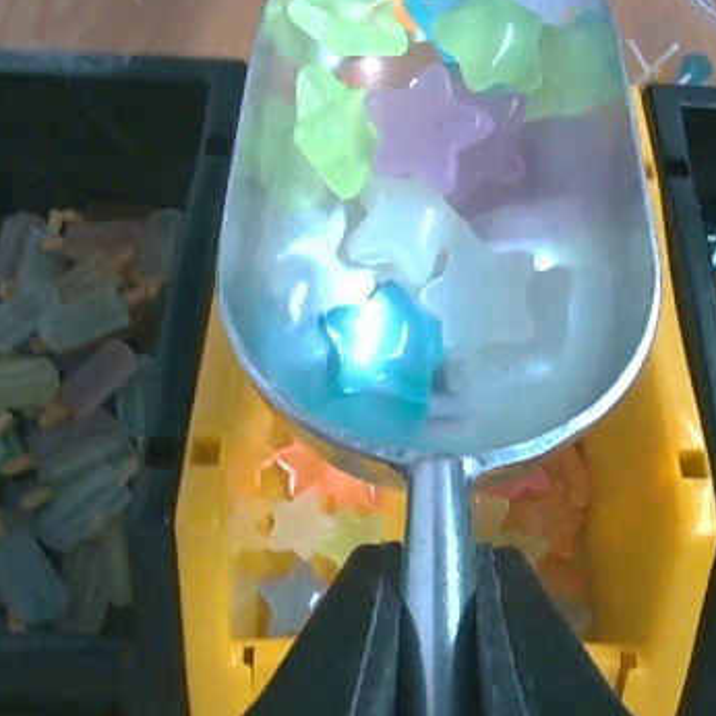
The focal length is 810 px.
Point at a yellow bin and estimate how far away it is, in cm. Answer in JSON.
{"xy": [652, 530], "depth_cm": 19.6}
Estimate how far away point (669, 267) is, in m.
0.220
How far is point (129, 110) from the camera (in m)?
0.246
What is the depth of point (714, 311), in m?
0.213
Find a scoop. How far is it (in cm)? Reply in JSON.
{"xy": [439, 251], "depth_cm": 12.0}
